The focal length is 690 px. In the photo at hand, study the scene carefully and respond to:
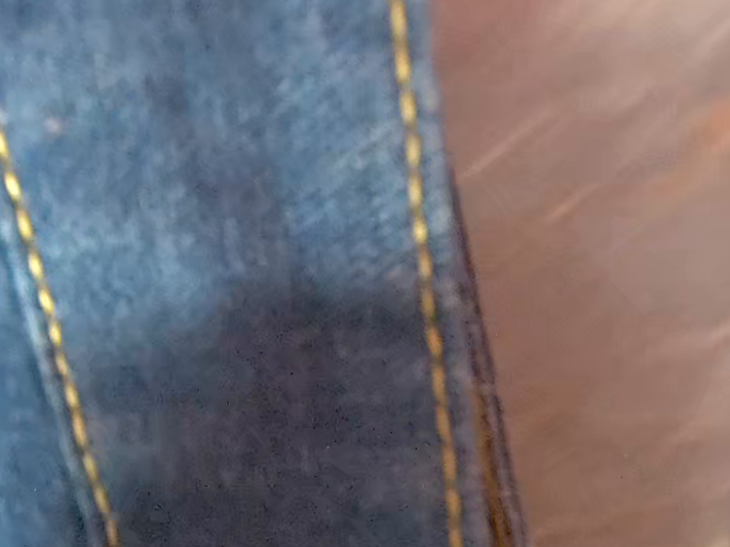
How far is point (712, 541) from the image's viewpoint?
9.6 cm

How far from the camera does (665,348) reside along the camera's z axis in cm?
9.8

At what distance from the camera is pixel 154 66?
7.1 centimetres

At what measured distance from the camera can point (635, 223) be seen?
9.9 cm

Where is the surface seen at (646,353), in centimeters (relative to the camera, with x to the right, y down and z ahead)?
(3.5, 1.0, 9.8)

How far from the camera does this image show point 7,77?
66mm

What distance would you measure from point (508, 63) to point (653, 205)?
26 millimetres

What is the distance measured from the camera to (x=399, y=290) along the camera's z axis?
0.088m

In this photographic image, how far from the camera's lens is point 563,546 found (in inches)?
3.84

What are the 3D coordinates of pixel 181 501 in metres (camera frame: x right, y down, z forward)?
(-0.025, 0.028, 0.087)

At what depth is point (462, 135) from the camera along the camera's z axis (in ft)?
0.331

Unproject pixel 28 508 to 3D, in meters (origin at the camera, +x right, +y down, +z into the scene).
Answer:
(-0.047, 0.031, 0.087)

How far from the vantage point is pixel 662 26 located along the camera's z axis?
0.100m
